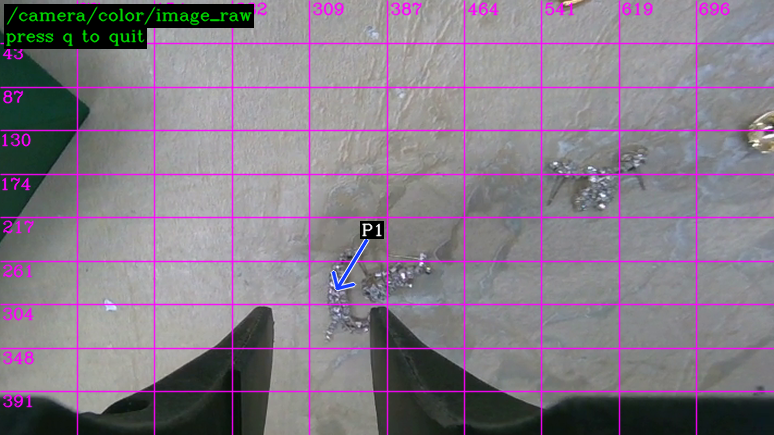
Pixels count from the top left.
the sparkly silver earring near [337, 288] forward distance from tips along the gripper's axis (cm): 2.5
